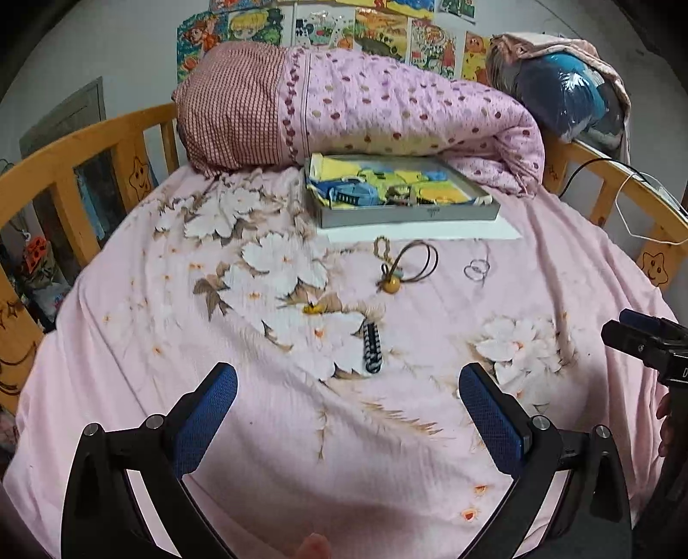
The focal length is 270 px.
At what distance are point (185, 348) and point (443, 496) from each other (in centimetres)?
25.3

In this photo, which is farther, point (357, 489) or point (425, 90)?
point (425, 90)

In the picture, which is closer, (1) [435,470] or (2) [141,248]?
(1) [435,470]

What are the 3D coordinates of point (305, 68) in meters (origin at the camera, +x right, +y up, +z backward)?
(-0.093, 0.522, -0.453)

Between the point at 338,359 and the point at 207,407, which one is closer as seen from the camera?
the point at 207,407

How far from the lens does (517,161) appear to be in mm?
518

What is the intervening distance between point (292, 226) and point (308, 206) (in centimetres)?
7.8

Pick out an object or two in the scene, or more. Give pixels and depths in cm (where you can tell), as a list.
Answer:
- beaded chain (380, 247)
- rolled pink dotted quilt (387, 112): 46.3 cm
- grey tray (408, 215): 40.2 cm
- black-and-white bracelet (372, 346)
- wooden bed rail (86, 150)
- amber bead (392, 284): 28.6 cm

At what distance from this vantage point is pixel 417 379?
0.685ft

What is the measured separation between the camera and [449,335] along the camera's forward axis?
0.824ft

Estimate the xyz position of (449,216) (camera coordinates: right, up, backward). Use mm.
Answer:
(180, 128, -420)

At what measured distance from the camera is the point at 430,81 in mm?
489

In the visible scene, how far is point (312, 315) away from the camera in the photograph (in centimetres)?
25.4

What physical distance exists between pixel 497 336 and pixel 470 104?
1.709 feet

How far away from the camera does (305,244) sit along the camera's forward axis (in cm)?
34.3

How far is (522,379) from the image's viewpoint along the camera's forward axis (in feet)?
0.651

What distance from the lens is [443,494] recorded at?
0.137m

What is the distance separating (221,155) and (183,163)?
0.223m
